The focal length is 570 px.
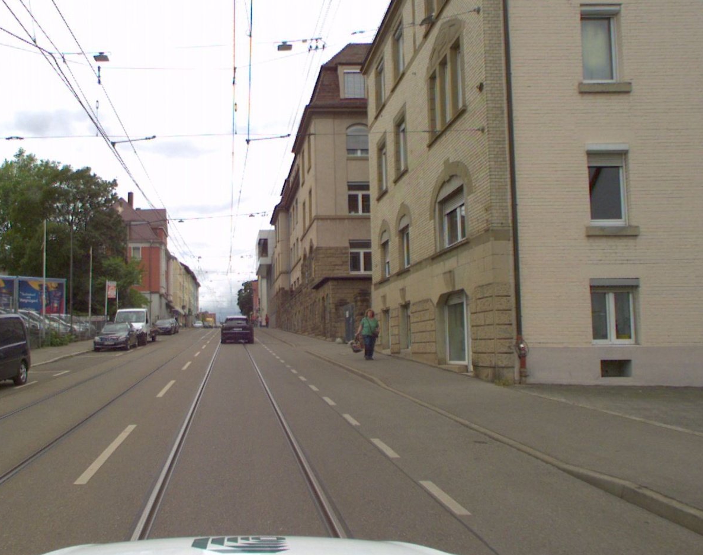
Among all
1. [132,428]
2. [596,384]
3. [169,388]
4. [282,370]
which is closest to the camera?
[132,428]

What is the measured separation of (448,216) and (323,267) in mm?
22350

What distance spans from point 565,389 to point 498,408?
338cm

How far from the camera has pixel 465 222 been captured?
15.3 m

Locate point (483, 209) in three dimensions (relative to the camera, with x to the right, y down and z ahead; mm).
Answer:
(2806, -1480, 14081)

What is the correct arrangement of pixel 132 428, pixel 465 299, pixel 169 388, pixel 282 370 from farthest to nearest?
pixel 282 370 > pixel 465 299 > pixel 169 388 > pixel 132 428

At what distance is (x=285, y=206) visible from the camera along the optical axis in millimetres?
65365

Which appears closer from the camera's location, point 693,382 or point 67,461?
point 67,461

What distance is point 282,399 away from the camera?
1067cm

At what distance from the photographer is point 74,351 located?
24.6 meters

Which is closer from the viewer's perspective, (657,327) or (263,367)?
(657,327)

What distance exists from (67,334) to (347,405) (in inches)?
974

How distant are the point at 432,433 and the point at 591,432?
1940 mm

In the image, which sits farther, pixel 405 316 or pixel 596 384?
pixel 405 316

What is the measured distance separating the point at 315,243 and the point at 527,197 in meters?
26.1

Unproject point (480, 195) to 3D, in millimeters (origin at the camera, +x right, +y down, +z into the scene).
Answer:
(2786, -1834, 14378)

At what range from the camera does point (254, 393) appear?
11.4 m

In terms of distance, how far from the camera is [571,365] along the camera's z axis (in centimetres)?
1375

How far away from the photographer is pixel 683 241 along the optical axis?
14.6 m

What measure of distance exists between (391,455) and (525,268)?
8.25 metres

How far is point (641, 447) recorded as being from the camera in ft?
23.6

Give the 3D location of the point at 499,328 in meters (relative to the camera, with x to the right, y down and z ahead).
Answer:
(3.06, 1.14, 13.49)

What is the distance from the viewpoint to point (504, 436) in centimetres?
775
